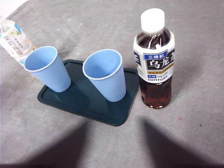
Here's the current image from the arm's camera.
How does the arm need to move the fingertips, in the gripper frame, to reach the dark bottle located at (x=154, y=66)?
Right 2.3 inches, then up 0.3 inches, then forward 5.1 inches.
